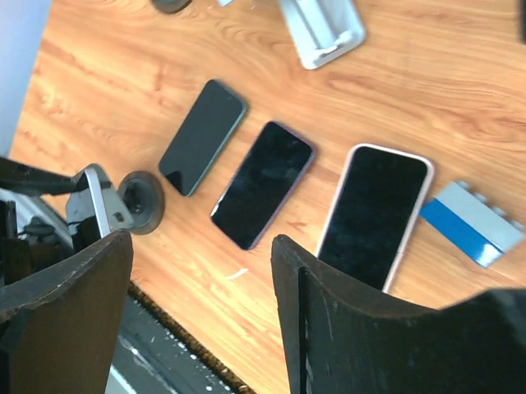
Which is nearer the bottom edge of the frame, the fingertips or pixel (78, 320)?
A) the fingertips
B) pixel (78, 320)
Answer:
B
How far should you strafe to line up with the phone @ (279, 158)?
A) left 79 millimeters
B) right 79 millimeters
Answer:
B
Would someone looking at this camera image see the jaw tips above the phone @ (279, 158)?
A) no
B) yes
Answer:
A
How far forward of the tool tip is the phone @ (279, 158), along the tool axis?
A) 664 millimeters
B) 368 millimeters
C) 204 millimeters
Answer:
C
